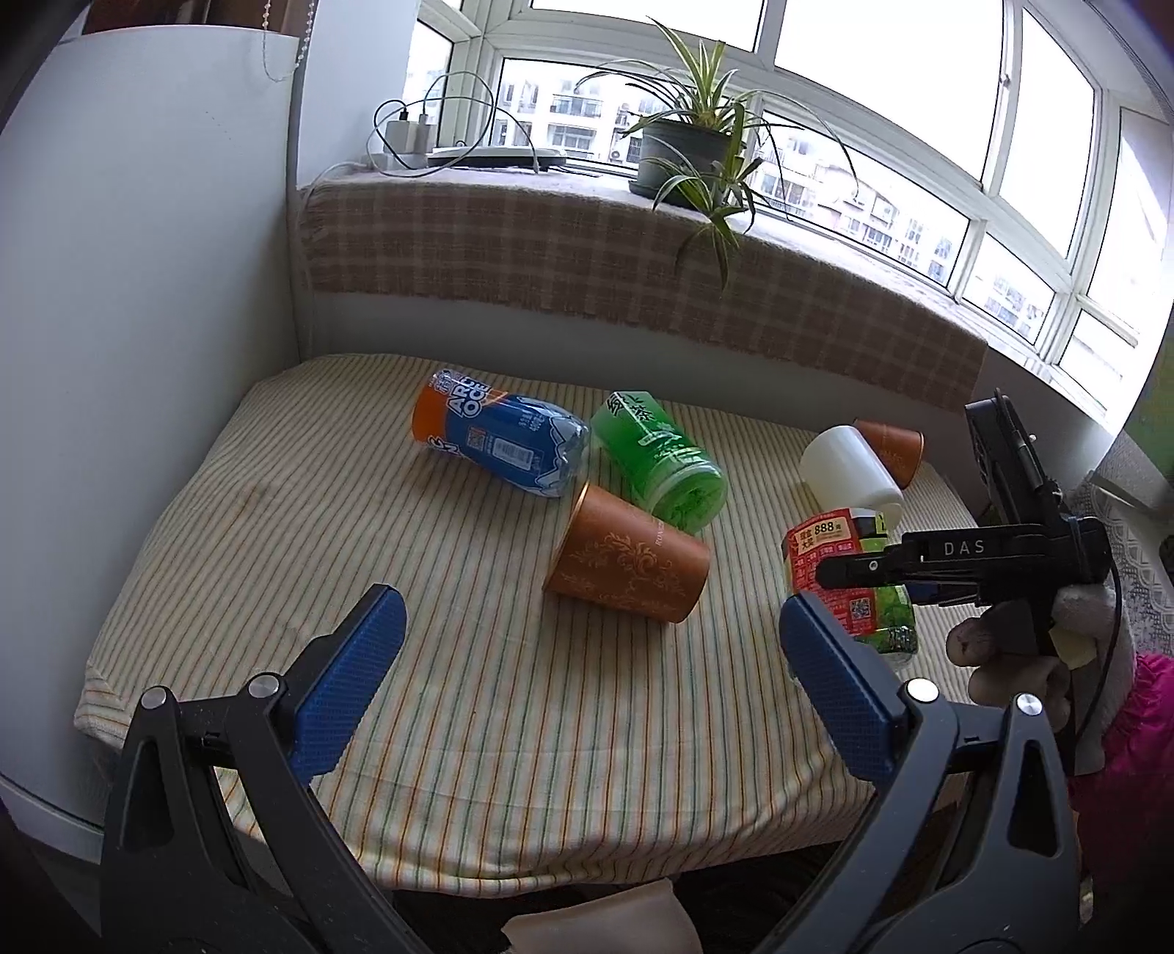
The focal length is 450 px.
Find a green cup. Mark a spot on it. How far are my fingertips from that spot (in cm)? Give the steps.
Where the fingertips would meet: at (588, 582), depth ≈ 13.1 cm
Green cup: at (661, 459), depth ≈ 30.7 cm
Forward = object depth - fingertip depth = 30.7 - 13.1 = 17.6 cm
Right of the fingertips ≈ 5.0 cm
Down from the fingertips ≈ -3.8 cm
Total distance = √(forward² + right² + down²) = √(17.6² + 5.0² + (-3.8)²) = 18.7 cm
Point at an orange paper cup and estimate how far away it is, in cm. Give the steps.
Position in the image: (628, 562)
Edges: (614, 610), (650, 515)
Apparent size = √((650 - 614)² + (610 - 515)²) = 102 px
Physical size ≈ 5.8 cm
Depth = focal length × physical size / apparent size = 450 × 5.8 / 102 = 25.6 cm
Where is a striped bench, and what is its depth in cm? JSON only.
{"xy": [456, 705], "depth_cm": 20.7}
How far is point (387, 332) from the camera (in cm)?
48.8
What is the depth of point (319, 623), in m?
0.221
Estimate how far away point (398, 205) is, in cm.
39.4
